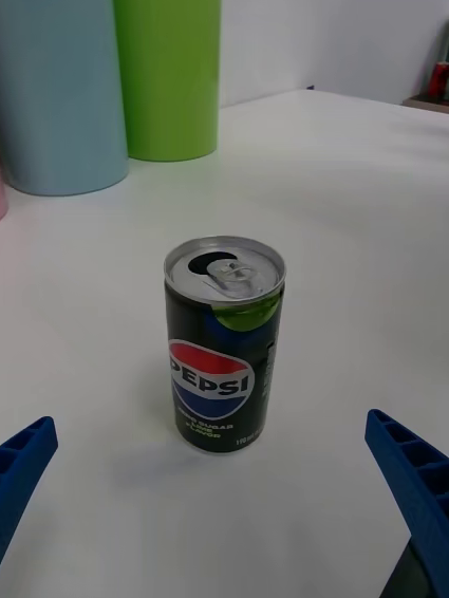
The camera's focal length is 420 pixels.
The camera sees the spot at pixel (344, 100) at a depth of 90 cm.
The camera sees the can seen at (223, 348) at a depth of 17 cm.
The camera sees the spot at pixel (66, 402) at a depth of 24 cm.
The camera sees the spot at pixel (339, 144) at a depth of 66 cm.
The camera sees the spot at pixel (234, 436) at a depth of 21 cm.
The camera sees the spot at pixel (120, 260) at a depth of 37 cm.
